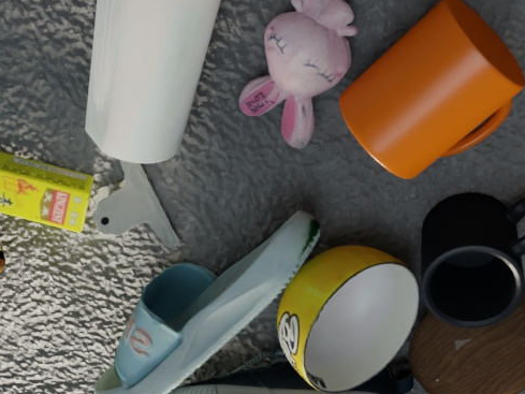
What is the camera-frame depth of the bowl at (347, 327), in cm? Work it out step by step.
Edge pixels: (350, 244), (349, 389)
Actual span parallel to the image plane ≈ 11.4 cm
Span in pixels = √((350 - 349)² + (389 - 244)²) = 145 px
Focal length ≈ 990 px
Depth = focal length · actual span / span in pixels = 990 · 11.4 / 145 = 77.8 cm
